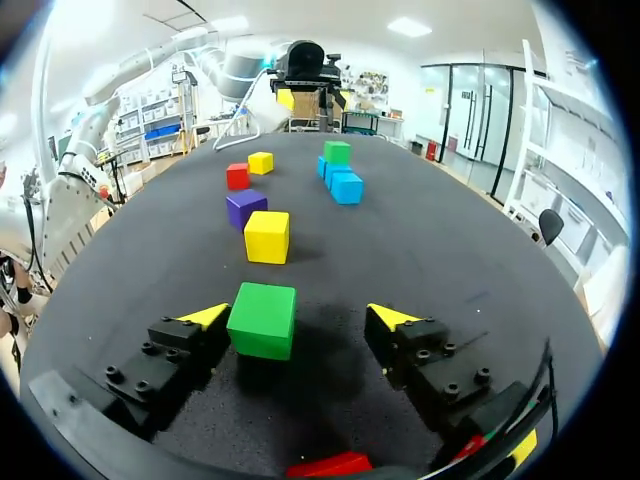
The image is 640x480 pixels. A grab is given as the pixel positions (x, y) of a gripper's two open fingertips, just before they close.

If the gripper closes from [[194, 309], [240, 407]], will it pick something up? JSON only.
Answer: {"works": false, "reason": "misses"}

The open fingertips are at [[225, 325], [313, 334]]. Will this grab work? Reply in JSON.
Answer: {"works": true}

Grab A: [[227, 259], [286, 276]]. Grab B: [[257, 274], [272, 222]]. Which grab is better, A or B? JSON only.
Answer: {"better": "B", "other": "slips"}

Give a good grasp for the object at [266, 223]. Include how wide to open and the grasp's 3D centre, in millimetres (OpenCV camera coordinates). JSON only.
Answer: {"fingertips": [[240, 243], [300, 246]], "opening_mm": 50, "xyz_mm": [-30, 10, 171]}

